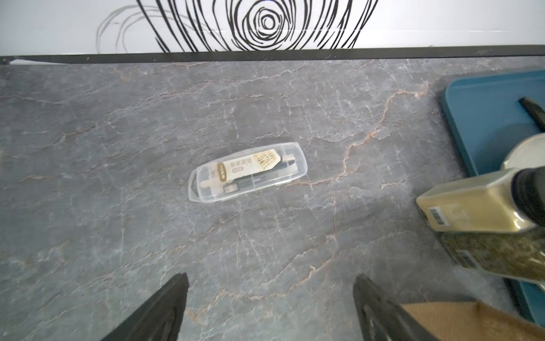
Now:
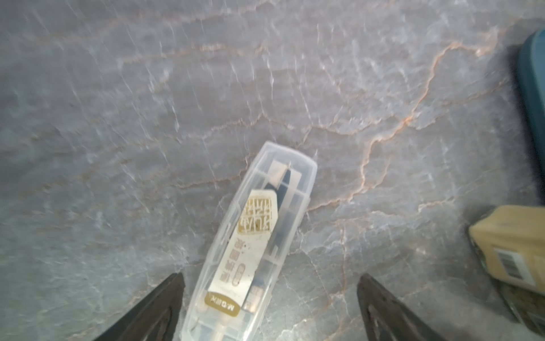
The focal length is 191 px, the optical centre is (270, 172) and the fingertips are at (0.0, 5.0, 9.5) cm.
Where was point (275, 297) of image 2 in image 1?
[292, 234]
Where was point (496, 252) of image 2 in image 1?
[429, 209]
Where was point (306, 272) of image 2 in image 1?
[311, 221]
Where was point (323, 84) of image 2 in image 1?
[319, 114]
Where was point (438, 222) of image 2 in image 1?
[395, 195]
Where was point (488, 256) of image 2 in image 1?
[427, 215]
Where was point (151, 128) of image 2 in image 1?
[224, 137]
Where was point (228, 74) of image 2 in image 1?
[265, 109]
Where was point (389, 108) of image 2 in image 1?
[360, 127]
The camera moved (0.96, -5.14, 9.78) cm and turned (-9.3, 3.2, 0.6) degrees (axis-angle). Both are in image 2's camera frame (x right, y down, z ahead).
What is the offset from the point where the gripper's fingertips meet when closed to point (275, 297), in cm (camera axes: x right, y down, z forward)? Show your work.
In image 1: (292, 234)
Lens distortion: small
Corrected for the turn = (292, 234) rotated by (9.3, -3.2, -0.6) degrees = (281, 201)
Disparity in y = 201 - 297 = -96 px
Pixels from centre = 201 - 172 = 29 px
Depth = (focal length * move down - pixels from centre * move ahead) / disparity = (191 * (-5.14) - 29 * 9.78) / (-96) = (-981.74 - 283.62) / (-96) = -1265.36 / (-96) = 13.2 cm
Right of the camera ≈ 0.4 cm
Down from the camera ≈ 8.1 cm
From the fingertips = (right, down, depth) - fingertips = (0.4, 8.1, 13.2) - (0.0, 5.0, 9.5) = (0.4, 3.1, 3.7) cm
Would the fingertips close on that exact spot? no
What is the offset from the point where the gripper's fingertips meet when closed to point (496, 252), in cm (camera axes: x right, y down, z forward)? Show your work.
In image 1: (429, 209)
Lens distortion: small
Corrected for the turn = (429, 209) rotated by (9.3, -3.2, -0.6) degrees = (410, 175)
Disparity in x = 410 - 496 = -86 px
Pixels from centre = 410 - 270 = 140 px
Depth = (focal length * move right - pixels from centre * move ahead) / disparity = (191 * 0.96 - 140 * 9.78) / (-86) = (183.36 - 1369.2) / (-86) = -1185.84 / (-86) = 13.8 cm
Right of the camera ≈ 16.4 cm
Down from the camera ≈ 5.4 cm
From the fingertips = (right, down, depth) - fingertips = (16.4, 5.4, 13.8) - (0.0, 5.0, 9.5) = (16.4, 0.4, 4.3) cm
Would the fingertips close on that exact spot? no
